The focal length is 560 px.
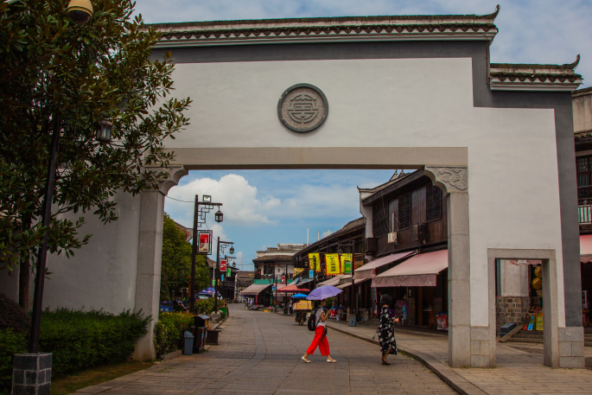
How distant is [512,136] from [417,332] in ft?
49.5

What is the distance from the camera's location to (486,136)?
1419cm

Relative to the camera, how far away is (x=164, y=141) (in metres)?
14.3

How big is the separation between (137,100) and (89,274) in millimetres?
5115

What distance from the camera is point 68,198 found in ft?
35.9

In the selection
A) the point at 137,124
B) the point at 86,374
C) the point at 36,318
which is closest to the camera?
the point at 36,318

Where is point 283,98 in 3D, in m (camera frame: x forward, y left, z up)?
(14.45, 0.31, 2.53)

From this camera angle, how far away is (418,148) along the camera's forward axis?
14.2 meters

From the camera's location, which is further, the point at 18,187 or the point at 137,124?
the point at 137,124

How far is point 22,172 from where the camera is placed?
943 centimetres

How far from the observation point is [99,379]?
10791 mm

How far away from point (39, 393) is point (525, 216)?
1113 cm

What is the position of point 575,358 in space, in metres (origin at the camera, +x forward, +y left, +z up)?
(13.45, -6.60, -3.81)

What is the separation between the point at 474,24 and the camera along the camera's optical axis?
565 inches

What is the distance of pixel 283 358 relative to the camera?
16.0 m

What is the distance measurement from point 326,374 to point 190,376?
309 cm

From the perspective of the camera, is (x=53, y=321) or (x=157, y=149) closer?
(x=53, y=321)

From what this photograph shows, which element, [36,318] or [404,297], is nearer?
[36,318]

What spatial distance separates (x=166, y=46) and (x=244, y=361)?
8.56 metres

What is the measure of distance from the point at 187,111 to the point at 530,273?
15.9 m

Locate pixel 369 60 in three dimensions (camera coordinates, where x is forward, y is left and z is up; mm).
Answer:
(14660, -1885, 3532)

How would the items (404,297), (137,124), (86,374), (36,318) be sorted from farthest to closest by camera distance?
(404,297) → (137,124) → (86,374) → (36,318)

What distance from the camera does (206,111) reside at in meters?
14.5
